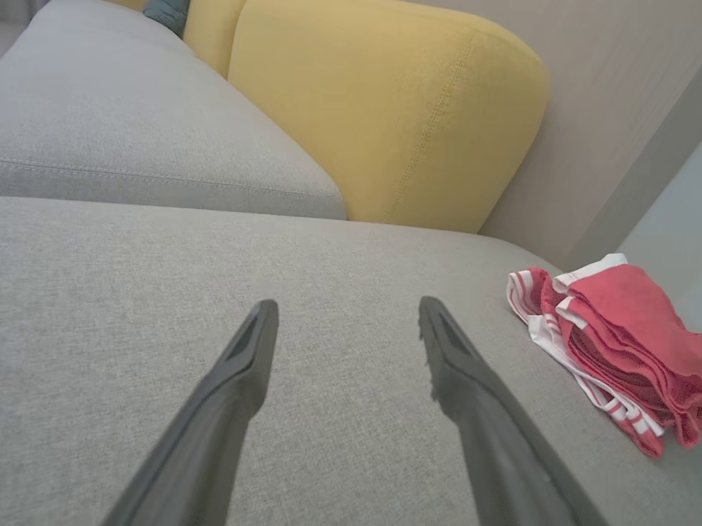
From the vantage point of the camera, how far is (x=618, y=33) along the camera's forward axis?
633mm

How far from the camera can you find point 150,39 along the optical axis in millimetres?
1234

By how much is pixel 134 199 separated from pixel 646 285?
23.03 inches

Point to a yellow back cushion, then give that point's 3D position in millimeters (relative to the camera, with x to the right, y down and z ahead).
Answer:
(382, 110), at (57, -275, 655)

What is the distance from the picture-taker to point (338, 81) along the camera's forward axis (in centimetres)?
76.8

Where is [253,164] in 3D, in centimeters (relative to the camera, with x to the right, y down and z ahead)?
(-15.5, -15.6, 57.1)

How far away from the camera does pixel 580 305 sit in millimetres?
319

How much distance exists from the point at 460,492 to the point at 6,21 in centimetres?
382.2

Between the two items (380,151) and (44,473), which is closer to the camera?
(44,473)

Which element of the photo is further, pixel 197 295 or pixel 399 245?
pixel 399 245

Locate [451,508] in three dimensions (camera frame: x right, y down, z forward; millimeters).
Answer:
(50, 122, 170)

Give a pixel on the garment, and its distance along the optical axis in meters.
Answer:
(643, 336), 0.287 meters

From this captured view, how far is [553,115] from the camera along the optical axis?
726 millimetres

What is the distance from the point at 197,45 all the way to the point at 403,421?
78.06 inches

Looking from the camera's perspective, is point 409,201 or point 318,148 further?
point 318,148

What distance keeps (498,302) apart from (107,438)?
348 millimetres

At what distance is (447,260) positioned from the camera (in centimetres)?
43.9

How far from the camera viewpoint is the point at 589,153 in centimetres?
67.4

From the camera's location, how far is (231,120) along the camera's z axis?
69.6 centimetres
